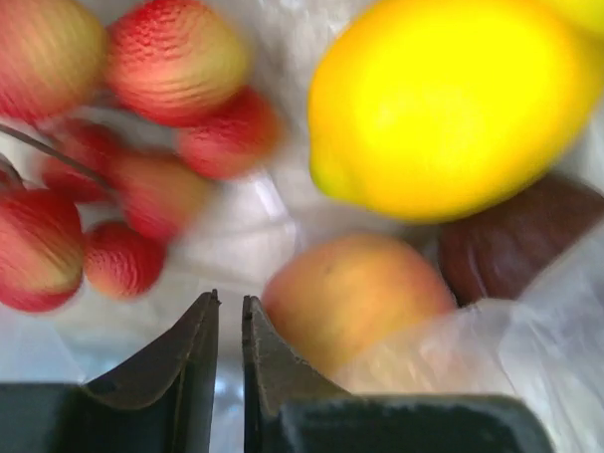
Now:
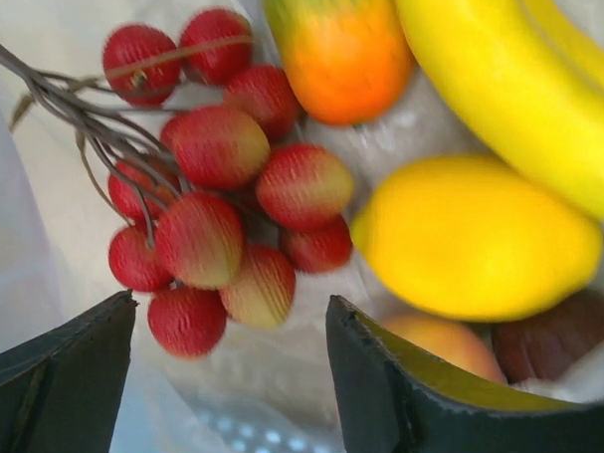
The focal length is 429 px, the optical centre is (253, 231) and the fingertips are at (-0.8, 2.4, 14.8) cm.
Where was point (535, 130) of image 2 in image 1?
out of view
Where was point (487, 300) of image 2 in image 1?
[436, 195]
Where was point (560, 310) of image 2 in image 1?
[517, 203]
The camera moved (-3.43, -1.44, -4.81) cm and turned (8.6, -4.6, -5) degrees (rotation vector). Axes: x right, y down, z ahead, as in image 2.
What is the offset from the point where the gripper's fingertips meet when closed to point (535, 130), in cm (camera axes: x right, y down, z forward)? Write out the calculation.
Match in image 1: out of view, so can't triangulate
Estimated depth ≈ 13.8 cm
Right of the camera = (x - centre x) × depth / focal length = (535 - 253) × 13.8 / 429 = 9.1 cm
Down from the camera = (y - centre y) × depth / focal length = (130 - 231) × 13.8 / 429 = -3.2 cm
Offset = (right, down, depth) - fingertips = (9.1, -3.2, 13.8) - (-0.8, 2.4, 14.8) = (9.9, -5.6, -1.0) cm
Would closing now pinch that exact spot? no
